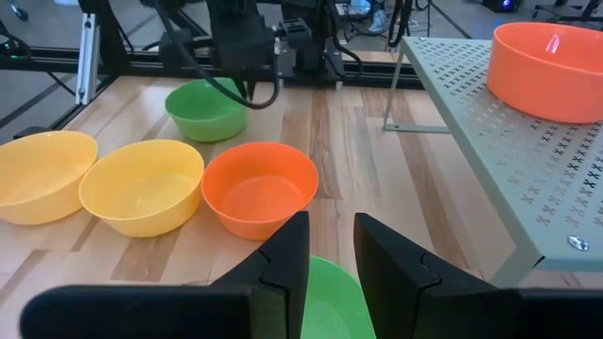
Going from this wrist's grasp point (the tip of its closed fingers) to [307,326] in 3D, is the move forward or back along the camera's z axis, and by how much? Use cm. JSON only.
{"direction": "forward", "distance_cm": 14.0}

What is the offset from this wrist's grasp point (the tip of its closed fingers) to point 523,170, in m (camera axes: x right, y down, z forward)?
(0.133, -0.020, 0.091)

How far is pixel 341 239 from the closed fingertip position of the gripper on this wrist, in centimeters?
21.8

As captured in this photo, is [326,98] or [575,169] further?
[326,98]

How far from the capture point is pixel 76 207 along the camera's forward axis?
328 mm

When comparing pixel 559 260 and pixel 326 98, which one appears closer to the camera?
pixel 559 260

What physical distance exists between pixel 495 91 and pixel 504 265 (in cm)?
16.1

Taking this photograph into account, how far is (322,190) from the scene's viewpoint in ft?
1.220

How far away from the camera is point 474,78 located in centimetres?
30.1

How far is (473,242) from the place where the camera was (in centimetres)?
32.1

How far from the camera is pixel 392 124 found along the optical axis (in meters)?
0.479

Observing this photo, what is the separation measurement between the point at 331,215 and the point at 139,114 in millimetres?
353

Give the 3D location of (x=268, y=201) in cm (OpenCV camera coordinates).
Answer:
(-4.1, 3.3, 35.0)

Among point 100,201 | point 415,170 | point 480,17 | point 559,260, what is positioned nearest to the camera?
point 559,260

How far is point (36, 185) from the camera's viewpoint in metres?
0.355

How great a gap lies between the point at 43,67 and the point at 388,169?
66.3 centimetres

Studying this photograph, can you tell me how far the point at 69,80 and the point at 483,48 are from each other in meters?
0.690

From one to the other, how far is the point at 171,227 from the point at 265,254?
0.270 meters

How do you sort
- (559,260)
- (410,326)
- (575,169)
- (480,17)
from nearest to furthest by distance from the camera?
(410,326) < (559,260) < (575,169) < (480,17)

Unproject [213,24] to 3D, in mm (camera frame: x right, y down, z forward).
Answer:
(-95, -156, 318)

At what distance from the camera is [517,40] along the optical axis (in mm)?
284

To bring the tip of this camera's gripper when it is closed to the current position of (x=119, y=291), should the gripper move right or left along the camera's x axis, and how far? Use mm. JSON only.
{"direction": "left", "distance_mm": 32}

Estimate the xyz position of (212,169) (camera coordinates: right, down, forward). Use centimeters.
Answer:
(-9.8, -0.5, 32.8)

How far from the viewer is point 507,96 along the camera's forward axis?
0.851ft

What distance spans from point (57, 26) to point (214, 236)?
329.6cm

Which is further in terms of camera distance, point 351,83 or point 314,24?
point 351,83

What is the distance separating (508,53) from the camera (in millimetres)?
241
